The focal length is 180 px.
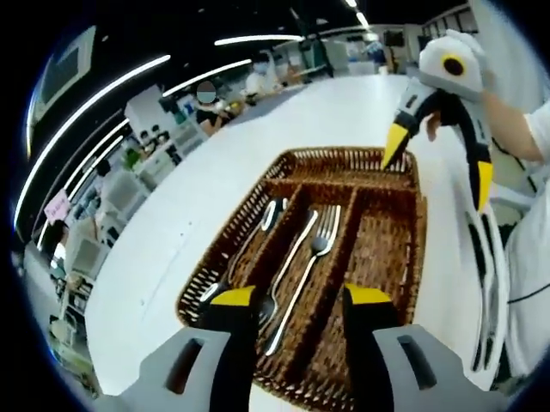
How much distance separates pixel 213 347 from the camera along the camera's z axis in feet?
0.168

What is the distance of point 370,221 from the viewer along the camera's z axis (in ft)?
0.757

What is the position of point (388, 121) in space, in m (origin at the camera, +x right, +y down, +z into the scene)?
(0.272, -0.255, 0.417)

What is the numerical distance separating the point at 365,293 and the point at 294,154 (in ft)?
1.016

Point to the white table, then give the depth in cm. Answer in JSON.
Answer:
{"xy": [215, 172], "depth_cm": 52.8}

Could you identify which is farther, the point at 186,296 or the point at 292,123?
the point at 292,123

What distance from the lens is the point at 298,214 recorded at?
0.857 feet

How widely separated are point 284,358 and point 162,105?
149.16 inches

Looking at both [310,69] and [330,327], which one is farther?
[310,69]

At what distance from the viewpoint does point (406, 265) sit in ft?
0.564

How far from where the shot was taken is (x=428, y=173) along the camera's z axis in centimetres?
25.3

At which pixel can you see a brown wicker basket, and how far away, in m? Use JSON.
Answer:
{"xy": [225, 249], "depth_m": 0.252}

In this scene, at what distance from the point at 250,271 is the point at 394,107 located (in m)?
0.652

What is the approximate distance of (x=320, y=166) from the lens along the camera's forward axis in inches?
13.60

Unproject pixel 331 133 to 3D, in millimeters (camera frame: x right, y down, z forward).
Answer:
(105, -210, 449)

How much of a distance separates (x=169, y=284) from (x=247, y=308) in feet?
0.973

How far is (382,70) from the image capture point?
97.4cm

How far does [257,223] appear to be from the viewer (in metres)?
0.295

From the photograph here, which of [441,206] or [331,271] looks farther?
[441,206]
